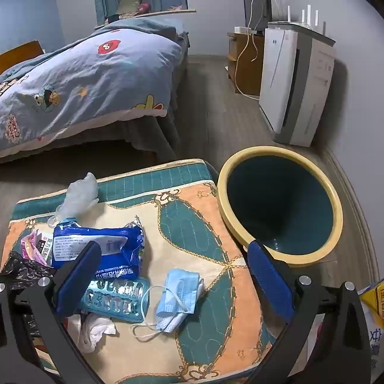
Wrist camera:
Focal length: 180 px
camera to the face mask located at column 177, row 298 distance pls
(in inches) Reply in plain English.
The face mask located at column 177, row 298 sits 7.5 inches from the camera.

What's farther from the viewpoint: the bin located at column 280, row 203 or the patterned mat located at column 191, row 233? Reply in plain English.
Of the bin located at column 280, row 203 and the patterned mat located at column 191, row 233, the one with the larger depth is the bin.

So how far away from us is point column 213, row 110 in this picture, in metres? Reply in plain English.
Point column 213, row 110 has a depth from the camera of 1.040 metres.

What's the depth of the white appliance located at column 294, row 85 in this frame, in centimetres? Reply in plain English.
Looking through the camera, the white appliance located at column 294, row 85 is about 58.4 centimetres away.

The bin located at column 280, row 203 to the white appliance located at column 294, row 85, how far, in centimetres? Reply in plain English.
Between the bin located at column 280, row 203 and the white appliance located at column 294, row 85, the distance is 53.8 centimetres.

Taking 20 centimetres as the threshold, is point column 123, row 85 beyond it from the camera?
Yes

